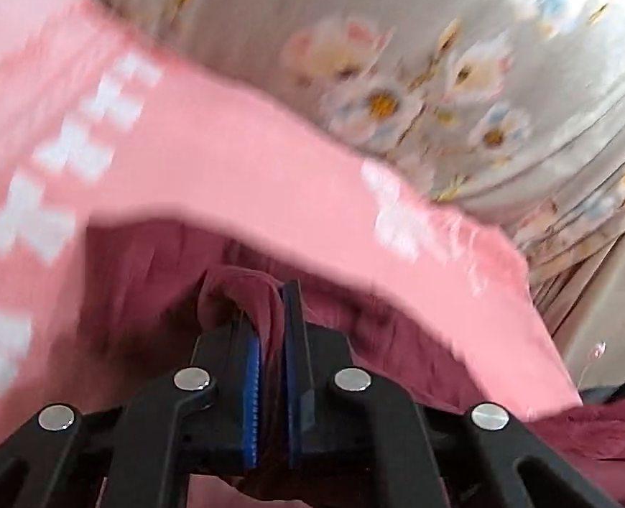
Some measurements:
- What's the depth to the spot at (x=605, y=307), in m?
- 1.12 meters
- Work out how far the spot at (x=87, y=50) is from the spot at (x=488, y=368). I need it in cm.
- 85 centimeters
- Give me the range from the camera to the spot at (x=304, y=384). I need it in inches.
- 3 inches
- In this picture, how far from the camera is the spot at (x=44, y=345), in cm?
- 30 centimeters
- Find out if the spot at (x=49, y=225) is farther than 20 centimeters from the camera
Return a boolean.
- true
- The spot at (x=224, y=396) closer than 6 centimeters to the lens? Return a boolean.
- false
